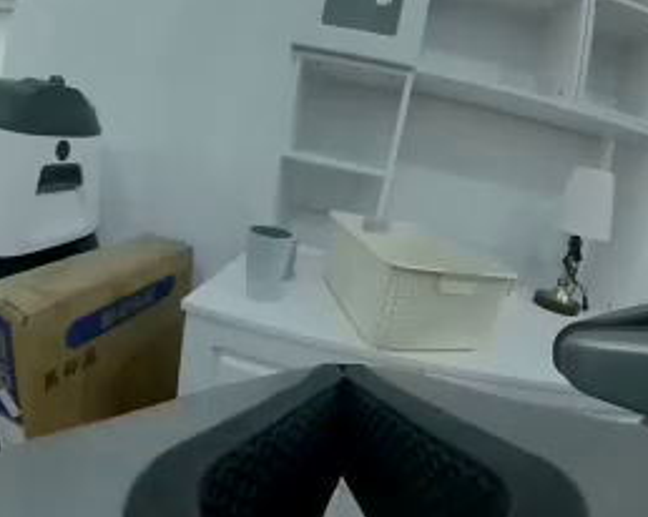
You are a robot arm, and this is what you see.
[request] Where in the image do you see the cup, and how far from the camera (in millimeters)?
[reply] (270, 259), 637 millimeters
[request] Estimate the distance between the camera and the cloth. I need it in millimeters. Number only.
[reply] Cloth not found.
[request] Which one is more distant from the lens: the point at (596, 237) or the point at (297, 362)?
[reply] point at (596, 237)
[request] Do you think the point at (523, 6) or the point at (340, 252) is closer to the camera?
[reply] point at (340, 252)
